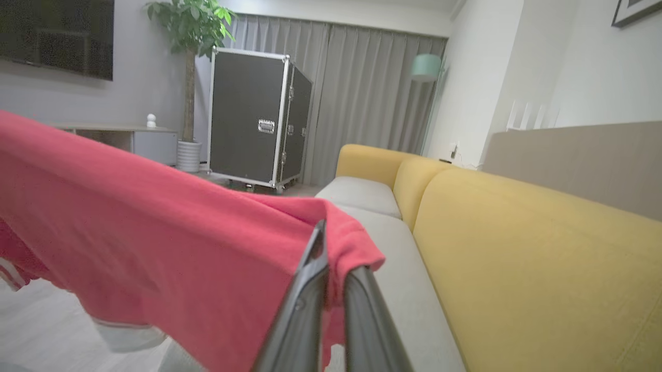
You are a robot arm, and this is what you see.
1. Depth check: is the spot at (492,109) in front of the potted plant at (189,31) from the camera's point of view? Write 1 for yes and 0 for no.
1
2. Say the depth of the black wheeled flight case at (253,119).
Roughly 2.32 metres
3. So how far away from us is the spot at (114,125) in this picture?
Roughly 2.05 metres
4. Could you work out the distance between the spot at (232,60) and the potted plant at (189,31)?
Roughly 0.78 metres
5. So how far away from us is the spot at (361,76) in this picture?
Roughly 3.16 metres
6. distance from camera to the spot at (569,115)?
Roughly 1.15 metres
